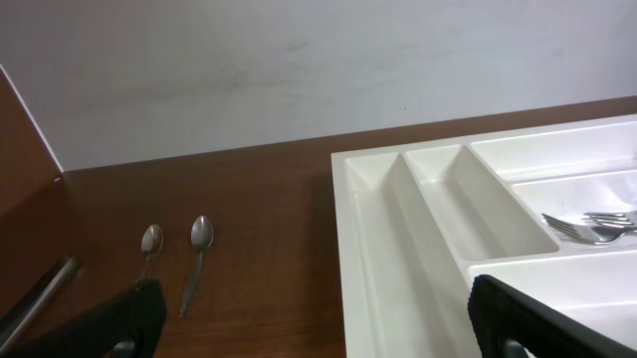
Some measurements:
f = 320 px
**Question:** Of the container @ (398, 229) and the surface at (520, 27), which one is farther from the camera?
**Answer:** the surface at (520, 27)

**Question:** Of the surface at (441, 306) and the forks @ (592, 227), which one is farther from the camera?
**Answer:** the forks @ (592, 227)

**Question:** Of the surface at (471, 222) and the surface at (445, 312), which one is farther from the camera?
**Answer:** the surface at (471, 222)

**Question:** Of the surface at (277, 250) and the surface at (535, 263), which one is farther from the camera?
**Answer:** the surface at (277, 250)

